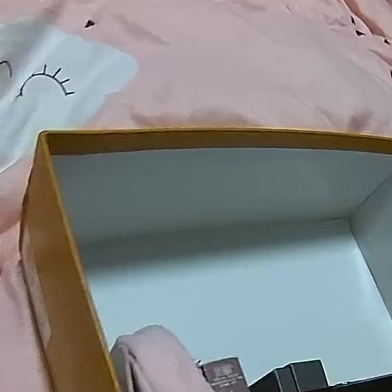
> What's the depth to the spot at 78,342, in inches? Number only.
8.2
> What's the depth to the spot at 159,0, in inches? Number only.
20.0
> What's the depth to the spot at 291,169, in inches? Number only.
13.9
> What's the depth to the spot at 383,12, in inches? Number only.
29.8
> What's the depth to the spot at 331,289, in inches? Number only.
16.0
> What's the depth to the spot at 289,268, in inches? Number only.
15.8
